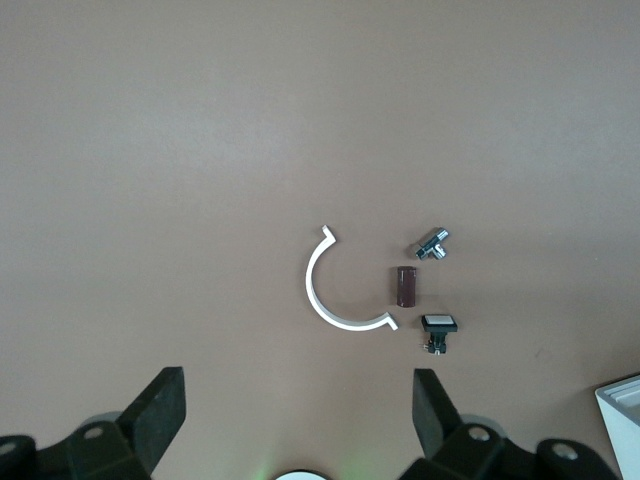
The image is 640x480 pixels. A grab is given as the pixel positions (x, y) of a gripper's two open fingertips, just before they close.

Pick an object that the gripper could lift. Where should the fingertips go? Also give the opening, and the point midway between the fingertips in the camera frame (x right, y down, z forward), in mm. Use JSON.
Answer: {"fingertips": [[389, 285], [419, 285]], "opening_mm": 46, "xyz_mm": [130, 65, 620]}

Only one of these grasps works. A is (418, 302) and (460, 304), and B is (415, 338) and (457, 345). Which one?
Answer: B

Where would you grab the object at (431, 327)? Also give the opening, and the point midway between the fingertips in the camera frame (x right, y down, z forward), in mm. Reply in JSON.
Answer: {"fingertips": [[415, 329], [459, 326]], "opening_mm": 71, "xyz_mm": [185, 136, 627]}

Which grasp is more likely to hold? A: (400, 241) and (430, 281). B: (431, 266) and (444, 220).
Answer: B

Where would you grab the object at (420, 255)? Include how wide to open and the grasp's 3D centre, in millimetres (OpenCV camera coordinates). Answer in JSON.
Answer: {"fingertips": [[422, 233], [445, 260]], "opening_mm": 57, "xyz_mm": [174, 4, 610]}

